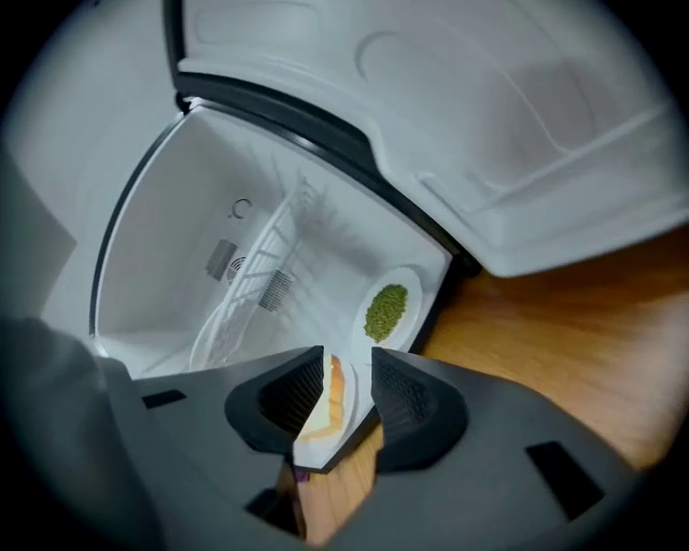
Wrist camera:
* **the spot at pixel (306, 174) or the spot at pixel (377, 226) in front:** the spot at pixel (306, 174)
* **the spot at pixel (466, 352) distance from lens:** 15.6cm
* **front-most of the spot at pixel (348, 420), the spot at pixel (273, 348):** the spot at pixel (348, 420)
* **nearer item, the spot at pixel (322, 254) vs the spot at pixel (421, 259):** the spot at pixel (421, 259)
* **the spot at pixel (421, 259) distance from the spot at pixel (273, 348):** 36.1cm
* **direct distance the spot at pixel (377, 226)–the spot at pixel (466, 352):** 19.9cm
